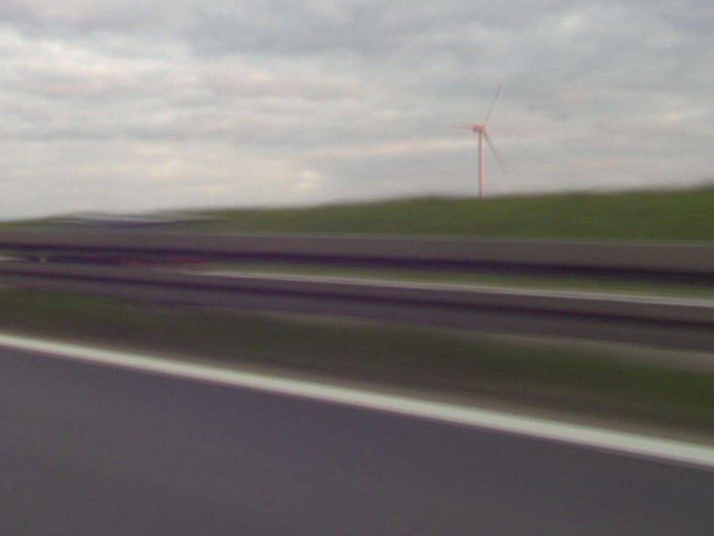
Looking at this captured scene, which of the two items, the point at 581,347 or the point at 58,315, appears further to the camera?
the point at 58,315

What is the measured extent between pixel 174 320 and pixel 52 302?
85.7 inches

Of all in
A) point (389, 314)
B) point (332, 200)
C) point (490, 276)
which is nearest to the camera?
point (389, 314)

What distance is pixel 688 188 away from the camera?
27375 millimetres

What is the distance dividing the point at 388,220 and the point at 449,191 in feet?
10.8

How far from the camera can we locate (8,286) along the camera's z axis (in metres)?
10.2

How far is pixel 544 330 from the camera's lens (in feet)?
22.1

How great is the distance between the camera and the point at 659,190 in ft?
88.5

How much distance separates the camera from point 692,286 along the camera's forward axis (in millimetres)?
8060

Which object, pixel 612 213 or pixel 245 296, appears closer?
pixel 245 296

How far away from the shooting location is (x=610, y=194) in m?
28.2

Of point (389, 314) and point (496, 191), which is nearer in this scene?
point (389, 314)

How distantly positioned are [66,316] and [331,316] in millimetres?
4601

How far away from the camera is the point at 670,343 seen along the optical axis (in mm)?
6316

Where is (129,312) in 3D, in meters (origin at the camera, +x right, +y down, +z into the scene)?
(-2.98, 0.58, 11.08)

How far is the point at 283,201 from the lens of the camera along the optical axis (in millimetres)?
36208

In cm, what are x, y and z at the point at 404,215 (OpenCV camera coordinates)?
(149, -171, 2894)

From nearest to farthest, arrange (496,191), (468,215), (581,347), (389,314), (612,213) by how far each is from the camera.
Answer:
1. (389,314)
2. (581,347)
3. (612,213)
4. (468,215)
5. (496,191)

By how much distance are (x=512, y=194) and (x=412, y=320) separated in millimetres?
23835

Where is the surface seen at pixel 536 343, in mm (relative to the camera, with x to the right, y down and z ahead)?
(1576, 642, 8231)

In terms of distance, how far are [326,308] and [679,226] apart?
1835 cm

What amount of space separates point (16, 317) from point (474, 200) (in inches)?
842

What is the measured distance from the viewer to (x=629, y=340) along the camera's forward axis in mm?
6484
